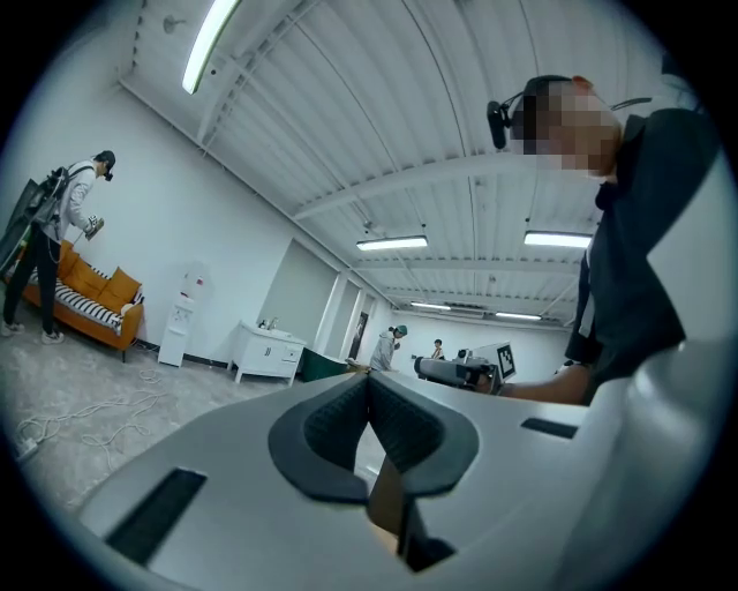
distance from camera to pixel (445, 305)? 446.8 cm from the camera.
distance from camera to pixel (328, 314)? 399.1 cm from the camera.
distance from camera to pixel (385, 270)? 411.6 cm from the camera.
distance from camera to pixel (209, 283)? 192.7 cm from the camera.
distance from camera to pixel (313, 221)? 305.0 cm from the camera.
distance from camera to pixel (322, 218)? 291.2 cm from the camera.
